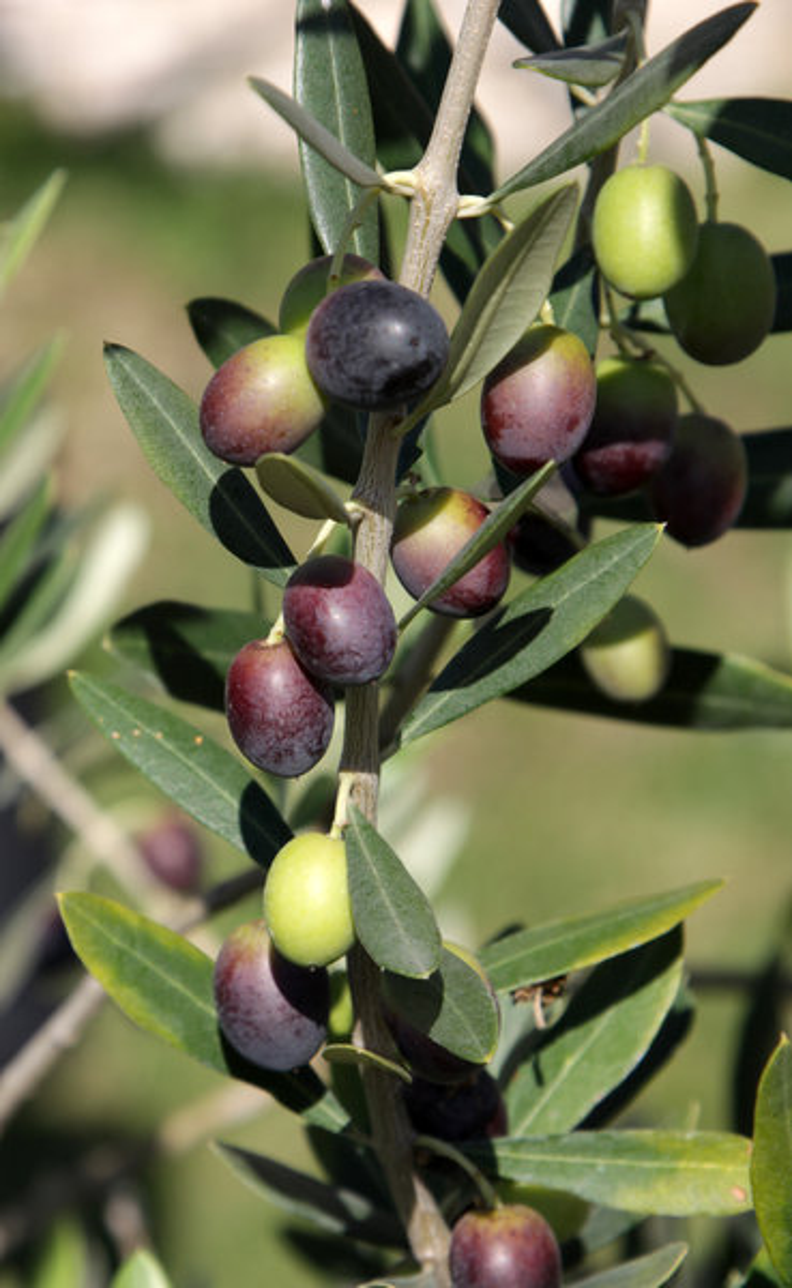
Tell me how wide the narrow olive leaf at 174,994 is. It's about 1.4 centimeters across.
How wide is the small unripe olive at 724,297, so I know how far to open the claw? My estimate is 1.5 centimeters.
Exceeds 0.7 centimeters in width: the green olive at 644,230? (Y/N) Y
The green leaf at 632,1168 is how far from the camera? It's 35.0 centimeters away.
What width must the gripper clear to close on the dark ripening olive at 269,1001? It measures about 1.6 centimeters.
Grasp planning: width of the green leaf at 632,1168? I'd estimate 1.2 centimeters.
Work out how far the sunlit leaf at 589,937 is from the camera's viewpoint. It's about 34.2 centimeters away.
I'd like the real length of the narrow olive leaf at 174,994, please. I'd put the narrow olive leaf at 174,994 at 5.3 centimeters.
